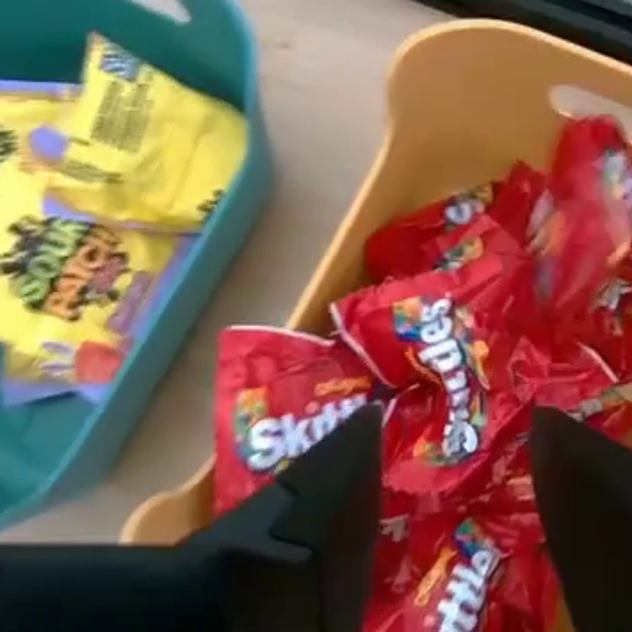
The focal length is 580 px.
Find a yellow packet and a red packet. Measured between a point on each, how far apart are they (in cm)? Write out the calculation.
Yellow packet: at (143, 148), depth ~ 21.1 cm
Red packet: at (292, 380), depth ~ 17.9 cm
Gap across the image ~ 10.2 cm
Depth gap = 21.1 - 17.9 = 3.2 cm
Straight-line distance = sqrt(gap across the image**2 + depth gap**2) = sqrt(10.2**2 + 3.2**2) = 10.7 cm
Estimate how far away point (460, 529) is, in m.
0.183
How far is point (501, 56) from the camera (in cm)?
18.2
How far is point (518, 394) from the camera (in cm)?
18.5
